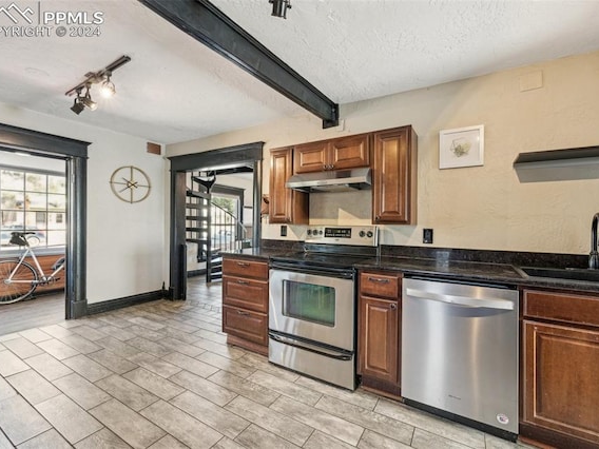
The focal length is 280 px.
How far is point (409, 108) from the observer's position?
262 centimetres

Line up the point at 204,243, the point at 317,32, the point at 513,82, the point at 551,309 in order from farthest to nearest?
the point at 204,243 → the point at 513,82 → the point at 317,32 → the point at 551,309

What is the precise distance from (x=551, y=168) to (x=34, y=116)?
5.20 meters

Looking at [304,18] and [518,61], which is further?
[518,61]

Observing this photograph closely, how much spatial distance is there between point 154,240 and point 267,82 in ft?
11.4

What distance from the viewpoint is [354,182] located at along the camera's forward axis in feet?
8.17

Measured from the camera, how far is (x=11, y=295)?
14.9 feet

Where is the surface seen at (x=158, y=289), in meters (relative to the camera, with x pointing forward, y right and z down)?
(4.64, -2.25, 1.04)

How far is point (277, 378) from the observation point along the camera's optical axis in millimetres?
2341

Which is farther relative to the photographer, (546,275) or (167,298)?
(167,298)

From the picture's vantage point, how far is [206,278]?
19.5 ft

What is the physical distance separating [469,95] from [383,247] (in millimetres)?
1503

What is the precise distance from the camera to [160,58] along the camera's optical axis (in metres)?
2.21

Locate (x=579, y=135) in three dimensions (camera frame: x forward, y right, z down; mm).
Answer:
(1998, 2040, -648)

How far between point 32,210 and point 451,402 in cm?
660

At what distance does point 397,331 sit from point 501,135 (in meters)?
1.77

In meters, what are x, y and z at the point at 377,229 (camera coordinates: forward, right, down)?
(2.67, 0.74, 0.05)

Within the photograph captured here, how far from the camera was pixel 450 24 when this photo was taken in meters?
1.74

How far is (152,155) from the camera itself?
4.54m

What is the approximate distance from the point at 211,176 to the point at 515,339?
214 inches

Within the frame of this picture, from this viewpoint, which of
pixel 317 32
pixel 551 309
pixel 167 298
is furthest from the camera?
pixel 167 298

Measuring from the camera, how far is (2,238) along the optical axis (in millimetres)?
4720
